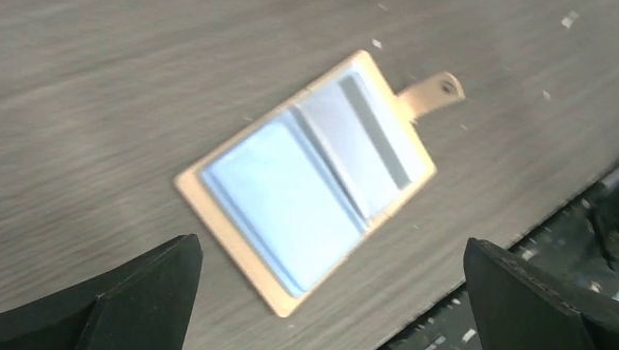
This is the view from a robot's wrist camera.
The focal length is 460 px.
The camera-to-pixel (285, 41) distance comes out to 30 centimetres.
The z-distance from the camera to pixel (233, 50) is 28 centimetres.
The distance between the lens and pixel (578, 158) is 42 centimetres.
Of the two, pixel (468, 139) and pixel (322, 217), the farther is pixel (468, 139).
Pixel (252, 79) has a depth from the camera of 29 centimetres.
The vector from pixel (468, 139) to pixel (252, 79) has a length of 18 centimetres.
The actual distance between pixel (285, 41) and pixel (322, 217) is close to 12 centimetres.
